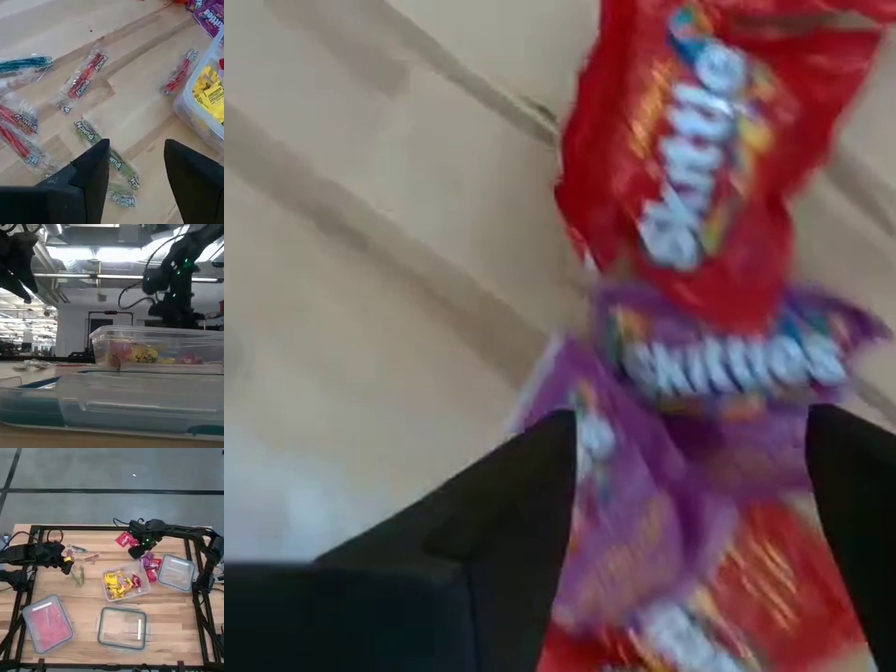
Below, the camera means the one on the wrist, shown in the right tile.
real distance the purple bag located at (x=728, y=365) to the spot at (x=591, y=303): 4.1 centimeters
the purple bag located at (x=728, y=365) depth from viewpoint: 14.3 centimeters
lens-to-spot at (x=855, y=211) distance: 15.0 centimeters
